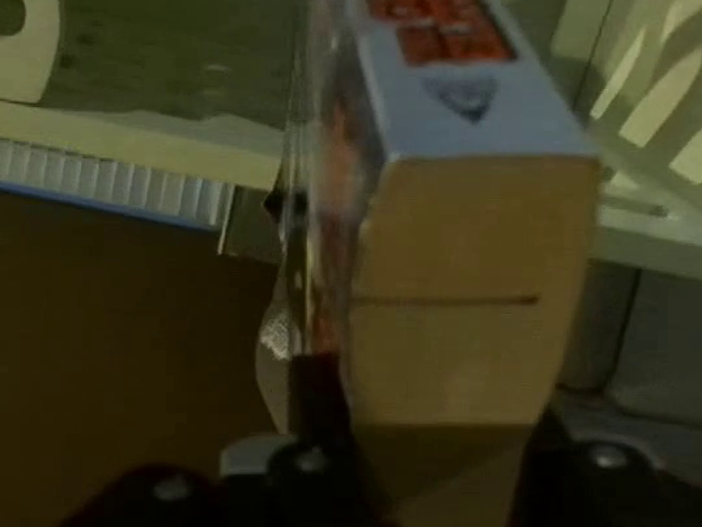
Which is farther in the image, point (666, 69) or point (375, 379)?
point (666, 69)

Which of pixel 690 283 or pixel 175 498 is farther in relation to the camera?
pixel 690 283

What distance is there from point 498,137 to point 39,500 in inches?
103.91

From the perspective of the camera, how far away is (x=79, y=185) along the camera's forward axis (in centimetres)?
248.5

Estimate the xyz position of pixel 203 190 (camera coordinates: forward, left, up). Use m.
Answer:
(2.551, 0.398, 0.196)

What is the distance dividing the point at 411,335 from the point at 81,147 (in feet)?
0.71

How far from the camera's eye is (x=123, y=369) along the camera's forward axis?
253.8cm

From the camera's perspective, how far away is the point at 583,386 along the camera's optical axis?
1.59m

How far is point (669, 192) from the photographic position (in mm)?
432

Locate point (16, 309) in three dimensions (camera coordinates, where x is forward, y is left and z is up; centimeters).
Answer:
(247.1, 89.2, -12.1)

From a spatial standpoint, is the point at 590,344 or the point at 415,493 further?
the point at 590,344

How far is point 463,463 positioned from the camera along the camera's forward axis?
140mm

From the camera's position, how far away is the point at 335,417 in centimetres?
14.1

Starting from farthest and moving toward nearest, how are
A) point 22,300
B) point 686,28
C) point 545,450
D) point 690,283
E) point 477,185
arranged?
point 22,300, point 690,283, point 686,28, point 545,450, point 477,185

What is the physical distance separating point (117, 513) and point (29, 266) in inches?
98.42

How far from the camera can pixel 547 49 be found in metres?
0.56

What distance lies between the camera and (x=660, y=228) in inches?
14.64

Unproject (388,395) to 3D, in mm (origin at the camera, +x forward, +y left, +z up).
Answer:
(133, -5, -18)

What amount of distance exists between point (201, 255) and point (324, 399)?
2445mm

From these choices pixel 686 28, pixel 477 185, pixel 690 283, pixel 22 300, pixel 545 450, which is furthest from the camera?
pixel 22 300

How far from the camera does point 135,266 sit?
252.7 centimetres

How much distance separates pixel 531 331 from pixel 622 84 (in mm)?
417

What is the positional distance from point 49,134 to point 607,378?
1.39 metres
